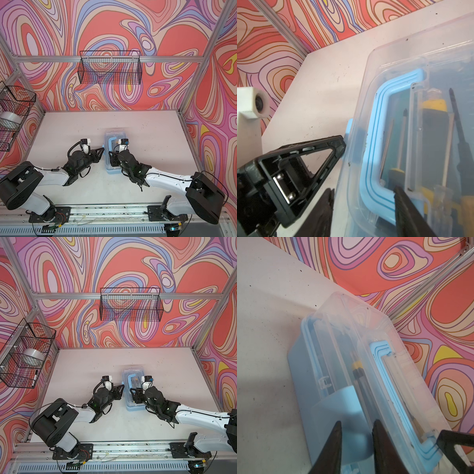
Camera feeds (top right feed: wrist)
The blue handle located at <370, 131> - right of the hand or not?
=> yes
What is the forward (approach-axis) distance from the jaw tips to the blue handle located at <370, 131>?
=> 6.1 cm
